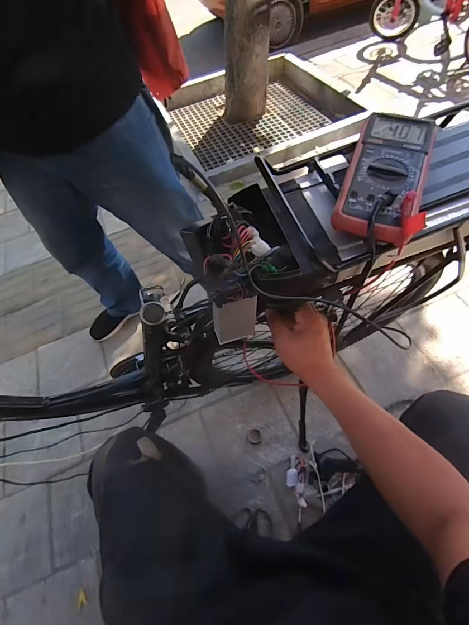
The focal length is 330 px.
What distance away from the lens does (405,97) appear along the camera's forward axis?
199.2cm

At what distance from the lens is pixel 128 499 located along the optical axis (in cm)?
49.1

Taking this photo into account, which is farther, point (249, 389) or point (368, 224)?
point (249, 389)

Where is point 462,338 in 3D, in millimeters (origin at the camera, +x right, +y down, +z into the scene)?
(726, 81, 1062)

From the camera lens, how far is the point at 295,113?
2.14 m

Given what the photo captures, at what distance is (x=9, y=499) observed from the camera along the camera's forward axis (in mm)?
927

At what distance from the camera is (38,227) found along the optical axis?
2.649ft

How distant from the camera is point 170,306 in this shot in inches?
19.17

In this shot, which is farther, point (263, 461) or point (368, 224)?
point (263, 461)

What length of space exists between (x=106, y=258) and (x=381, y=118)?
78.9 cm

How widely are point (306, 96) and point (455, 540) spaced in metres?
2.66

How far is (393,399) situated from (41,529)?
1028 mm

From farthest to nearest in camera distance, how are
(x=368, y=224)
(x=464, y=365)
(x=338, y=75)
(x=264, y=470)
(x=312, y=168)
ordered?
(x=338, y=75) > (x=464, y=365) > (x=264, y=470) > (x=312, y=168) > (x=368, y=224)

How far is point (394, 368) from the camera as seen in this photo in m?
1.02

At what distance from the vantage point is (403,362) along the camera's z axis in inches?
40.81

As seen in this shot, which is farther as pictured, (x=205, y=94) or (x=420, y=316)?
(x=205, y=94)

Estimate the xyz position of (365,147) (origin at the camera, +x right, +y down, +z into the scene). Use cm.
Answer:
(15.7, -19.9, 39.5)

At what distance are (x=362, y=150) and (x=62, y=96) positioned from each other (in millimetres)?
508

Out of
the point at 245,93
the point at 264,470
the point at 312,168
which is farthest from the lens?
the point at 245,93

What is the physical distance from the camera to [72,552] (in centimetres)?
85.9

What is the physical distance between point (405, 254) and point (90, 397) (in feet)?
2.04

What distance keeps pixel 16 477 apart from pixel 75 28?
1.07m

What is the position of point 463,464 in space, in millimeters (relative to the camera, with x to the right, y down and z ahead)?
(308, 204, 453)
